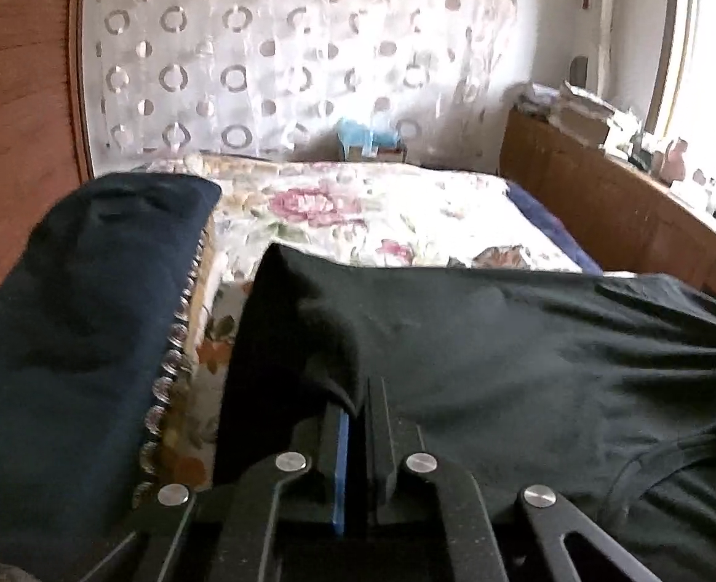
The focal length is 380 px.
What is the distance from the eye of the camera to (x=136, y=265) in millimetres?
188

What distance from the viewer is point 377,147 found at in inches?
70.02

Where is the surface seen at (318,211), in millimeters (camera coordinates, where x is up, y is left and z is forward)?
(212, 105, 1003)

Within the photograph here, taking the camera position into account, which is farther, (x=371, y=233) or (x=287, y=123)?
(x=287, y=123)

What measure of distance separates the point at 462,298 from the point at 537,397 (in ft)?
0.246

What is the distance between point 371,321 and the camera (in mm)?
205

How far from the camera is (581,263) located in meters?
0.987

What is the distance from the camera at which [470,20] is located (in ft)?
5.130

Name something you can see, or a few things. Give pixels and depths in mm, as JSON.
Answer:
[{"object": "wooden cabinet", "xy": [643, 226], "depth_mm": 1208}, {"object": "black T-shirt", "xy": [521, 368], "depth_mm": 187}, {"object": "folded navy garment", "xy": [58, 349], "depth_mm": 144}, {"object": "floral bedspread", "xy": [366, 215], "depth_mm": 1022}]

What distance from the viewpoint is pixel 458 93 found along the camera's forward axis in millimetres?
1815

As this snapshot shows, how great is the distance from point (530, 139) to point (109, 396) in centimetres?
219.1

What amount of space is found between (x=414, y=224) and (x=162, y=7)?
5.241 ft

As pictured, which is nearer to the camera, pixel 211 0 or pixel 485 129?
pixel 211 0

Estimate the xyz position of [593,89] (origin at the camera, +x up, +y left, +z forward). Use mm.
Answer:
(1114, -1296, 1574)

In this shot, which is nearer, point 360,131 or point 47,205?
point 47,205

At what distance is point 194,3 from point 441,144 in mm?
1512

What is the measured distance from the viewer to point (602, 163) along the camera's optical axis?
137.8cm

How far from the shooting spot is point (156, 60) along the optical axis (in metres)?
1.398
